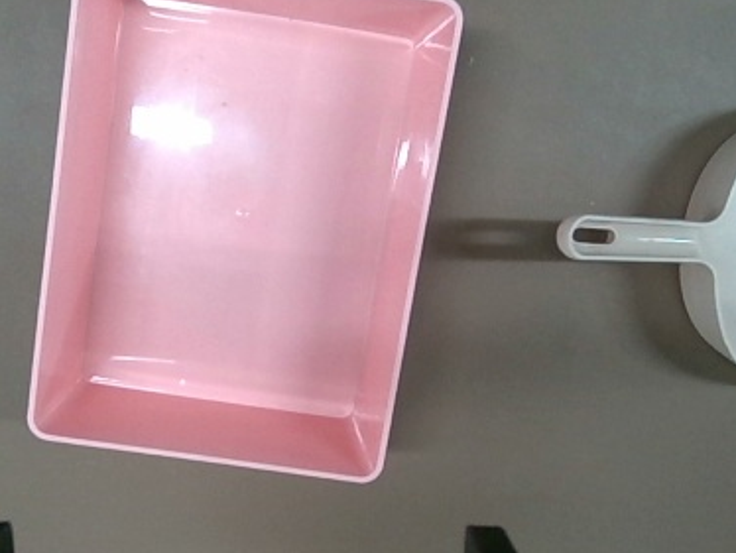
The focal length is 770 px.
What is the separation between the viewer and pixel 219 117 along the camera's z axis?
0.571m

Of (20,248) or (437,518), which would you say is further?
(437,518)

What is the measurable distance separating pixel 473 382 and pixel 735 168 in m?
0.258

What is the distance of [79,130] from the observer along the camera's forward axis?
0.504m

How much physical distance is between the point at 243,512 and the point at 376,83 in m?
0.358

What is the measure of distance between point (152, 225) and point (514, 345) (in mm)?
303

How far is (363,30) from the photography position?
22.29 inches

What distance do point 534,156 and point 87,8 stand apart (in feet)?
1.136

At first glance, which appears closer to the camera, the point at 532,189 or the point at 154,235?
the point at 154,235

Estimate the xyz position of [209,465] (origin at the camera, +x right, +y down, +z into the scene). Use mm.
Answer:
(-129, 153, 606)

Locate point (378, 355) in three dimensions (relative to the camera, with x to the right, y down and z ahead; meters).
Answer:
(0.007, 0.059, 0.573)

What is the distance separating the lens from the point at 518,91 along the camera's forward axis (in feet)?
1.975

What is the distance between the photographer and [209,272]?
1.920 feet

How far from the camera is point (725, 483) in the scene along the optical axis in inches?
26.32

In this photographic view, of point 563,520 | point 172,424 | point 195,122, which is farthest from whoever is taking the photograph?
point 563,520

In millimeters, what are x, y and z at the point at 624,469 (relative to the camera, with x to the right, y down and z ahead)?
(211, 160, 655)

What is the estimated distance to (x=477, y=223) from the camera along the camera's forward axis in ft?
2.004

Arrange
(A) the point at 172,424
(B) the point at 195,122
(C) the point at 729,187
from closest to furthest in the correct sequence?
(A) the point at 172,424
(B) the point at 195,122
(C) the point at 729,187

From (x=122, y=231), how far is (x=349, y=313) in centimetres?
18.7

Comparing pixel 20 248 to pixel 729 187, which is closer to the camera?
pixel 20 248

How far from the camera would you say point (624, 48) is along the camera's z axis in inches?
23.98

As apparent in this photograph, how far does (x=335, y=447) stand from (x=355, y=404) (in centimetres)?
6.4

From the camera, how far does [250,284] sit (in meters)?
0.591
